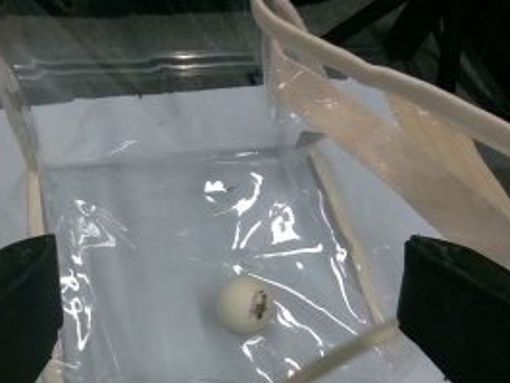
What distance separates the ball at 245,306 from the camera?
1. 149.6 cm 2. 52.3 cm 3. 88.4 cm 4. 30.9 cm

4

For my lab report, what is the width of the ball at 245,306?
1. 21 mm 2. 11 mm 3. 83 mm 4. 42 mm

4

